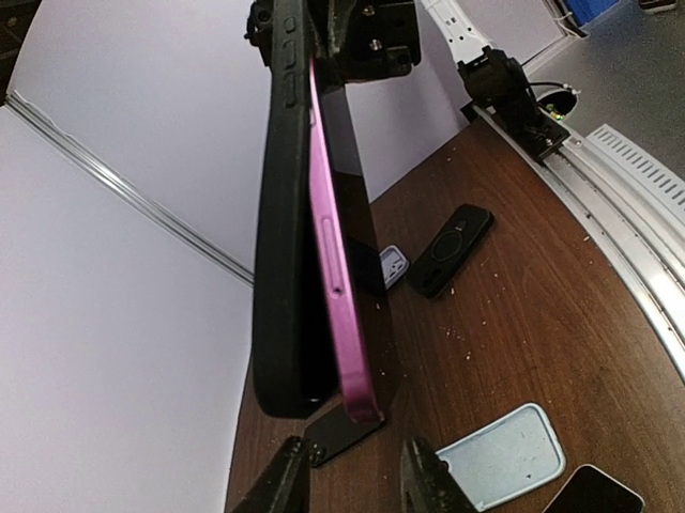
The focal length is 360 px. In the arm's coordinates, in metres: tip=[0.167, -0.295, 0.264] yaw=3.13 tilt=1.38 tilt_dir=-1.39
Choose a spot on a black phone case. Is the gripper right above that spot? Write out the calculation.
Black phone case: pixel (429, 275)
Spot straight below the gripper: (356, 453)
Gap right in the image ≈ -0.085 m (as if seen from straight overhead; perspective puts the point's pixel right of the landing spot)
Gap up in the image ≈ 0.333 m
Image right, in the arm's axes = (cos(yaw), sin(yaw)) = (cos(3.13), sin(3.13)) = (-1.000, 0.012)
Image up, in the arm's axes = (-sin(yaw), cos(yaw)) = (-0.012, -1.000)
Move = gap right × image right + gap up × image up = -0.085 × (-1.000, 0.012) + 0.333 × (-0.012, -1.000) = (0.081, -0.334) m
New position = tip + move = (0.167, -0.295) + (0.081, -0.334) = (0.248, -0.629) m
Distance to move = √(0.081² + (-0.334)²) = 0.344 m
Lined up (within 0.02 m)? 0.344 ≥ 0.02, so no
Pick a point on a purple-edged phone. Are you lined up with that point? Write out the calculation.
Purple-edged phone: pixel (340, 214)
Spot straight below the gripper: (356, 453)
Gap right in the image ≈ 0.035 m (as if seen from straight overhead; perspective puts the point's pixel left of the landing spot)
Gap up in the image ≈ 0.039 m
Image right, in the arm's axes = (cos(yaw), sin(yaw)) = (cos(3.13), sin(3.13)) = (-1.000, 0.012)
Image up, in the arm's axes = (-sin(yaw), cos(yaw)) = (-0.012, -1.000)
Move = gap right × image right + gap up × image up = 0.035 × (-1.000, 0.012) + 0.039 × (-0.012, -1.000) = (-0.035, -0.039) m
New position = tip + move = (0.167, -0.295) + (-0.035, -0.039) = (0.132, -0.334) m
Distance to move = √((-0.035)² + (-0.039)²) = 0.052 m
Lined up (within 0.02 m)? 0.052 ≥ 0.02, so no
